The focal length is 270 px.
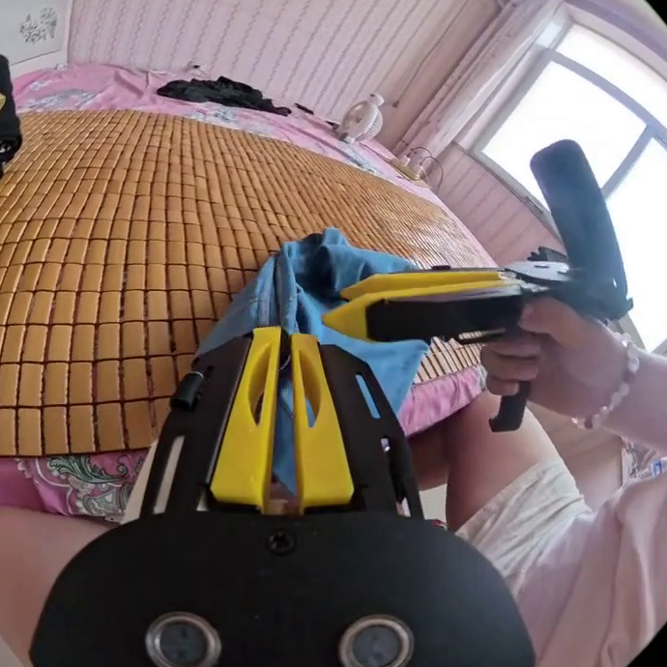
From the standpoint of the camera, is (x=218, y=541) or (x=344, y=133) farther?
(x=344, y=133)

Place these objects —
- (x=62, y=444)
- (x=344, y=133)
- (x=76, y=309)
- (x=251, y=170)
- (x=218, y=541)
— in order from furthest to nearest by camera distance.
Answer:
(x=344, y=133) → (x=251, y=170) → (x=76, y=309) → (x=62, y=444) → (x=218, y=541)

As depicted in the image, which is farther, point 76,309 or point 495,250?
point 495,250

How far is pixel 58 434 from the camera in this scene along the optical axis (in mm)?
172

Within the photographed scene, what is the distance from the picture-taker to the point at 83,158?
1.217 ft

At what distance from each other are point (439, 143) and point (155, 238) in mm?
2973

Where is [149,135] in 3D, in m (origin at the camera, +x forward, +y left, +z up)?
(0.544, 0.515, 0.582)

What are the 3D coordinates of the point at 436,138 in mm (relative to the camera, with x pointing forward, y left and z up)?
(2267, -1110, 1938)

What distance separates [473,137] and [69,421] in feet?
11.328

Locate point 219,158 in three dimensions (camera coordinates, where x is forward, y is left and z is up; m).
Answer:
(0.639, 0.311, 0.506)

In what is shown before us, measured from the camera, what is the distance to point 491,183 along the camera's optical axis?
6.912 feet

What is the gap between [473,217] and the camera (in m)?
2.233

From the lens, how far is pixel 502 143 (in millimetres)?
2121

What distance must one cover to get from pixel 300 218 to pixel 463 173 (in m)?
2.487

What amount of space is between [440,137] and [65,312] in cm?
315.8

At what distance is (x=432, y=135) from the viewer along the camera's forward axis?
2.293 metres

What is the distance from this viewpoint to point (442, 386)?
1.825 ft

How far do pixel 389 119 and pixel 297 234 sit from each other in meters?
2.737

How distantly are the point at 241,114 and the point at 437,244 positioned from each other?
113.4 cm

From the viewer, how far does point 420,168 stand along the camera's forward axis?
1.814 metres

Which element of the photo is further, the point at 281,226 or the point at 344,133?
the point at 344,133

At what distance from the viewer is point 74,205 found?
1.005 feet

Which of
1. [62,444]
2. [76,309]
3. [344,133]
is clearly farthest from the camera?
[344,133]
